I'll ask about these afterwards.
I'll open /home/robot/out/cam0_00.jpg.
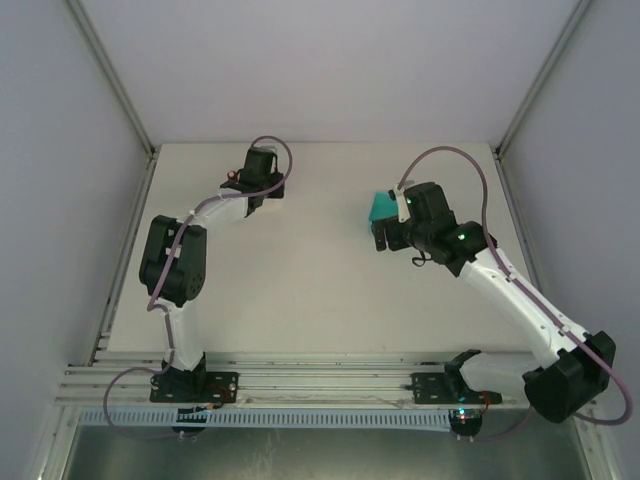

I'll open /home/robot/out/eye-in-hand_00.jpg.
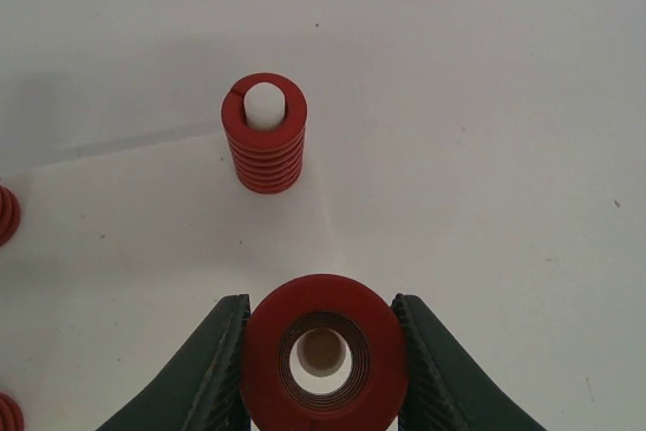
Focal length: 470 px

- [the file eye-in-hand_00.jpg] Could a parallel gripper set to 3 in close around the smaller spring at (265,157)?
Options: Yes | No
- Yes
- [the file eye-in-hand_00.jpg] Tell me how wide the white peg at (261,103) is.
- 0.5 in.
